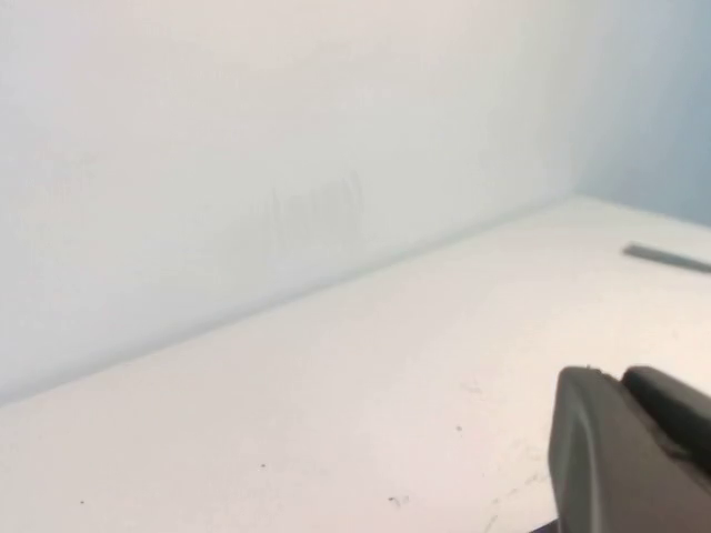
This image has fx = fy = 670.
- What distance separates the pale wall at [278, 143] from the camera?
- It's about 0.714 meters away.
- Give an estimate of the distance between the pale wall at [278, 143] and the spot at pixel [143, 500].
- Somewhere around 0.374 meters.
- Compare the depth of the spot at pixel [653, 174] and the spot at pixel [241, 421]. Which is farther?
- the spot at pixel [653, 174]
- How distant is the spot at pixel [653, 174] from the spot at pixel [593, 333]?
- About 0.496 meters, straight-line.
